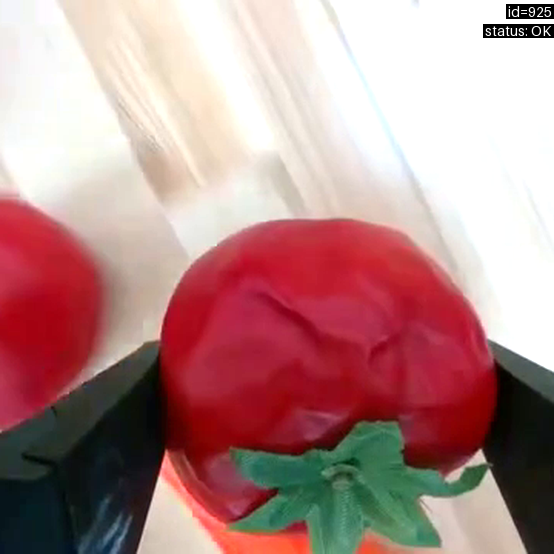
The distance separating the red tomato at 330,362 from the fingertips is 30 mm.
